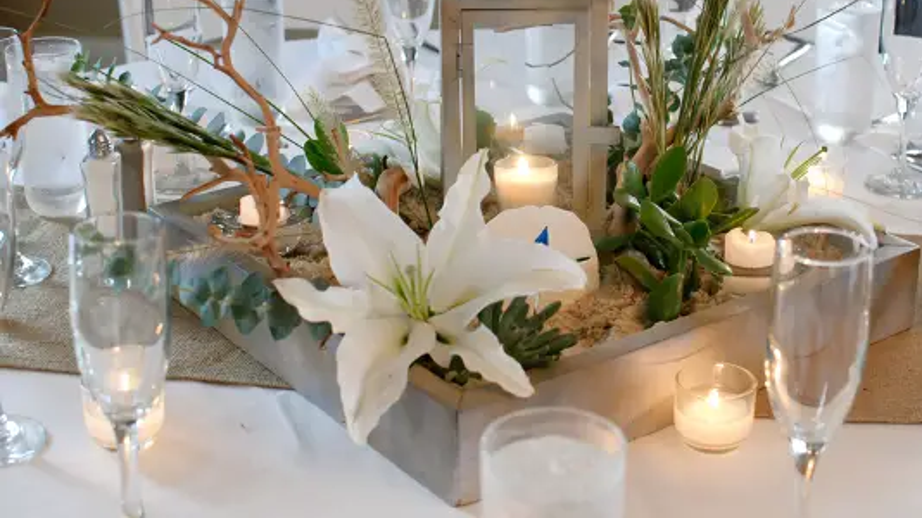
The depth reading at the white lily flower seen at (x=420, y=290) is 128 centimetres.
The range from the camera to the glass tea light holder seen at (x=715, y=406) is 132 centimetres.
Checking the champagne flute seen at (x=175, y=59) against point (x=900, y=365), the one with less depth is point (x=900, y=365).
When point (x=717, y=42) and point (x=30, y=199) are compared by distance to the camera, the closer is point (x=717, y=42).
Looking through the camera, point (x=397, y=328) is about 127 centimetres away.
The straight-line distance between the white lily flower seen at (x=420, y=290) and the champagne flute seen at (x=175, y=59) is 54 centimetres.
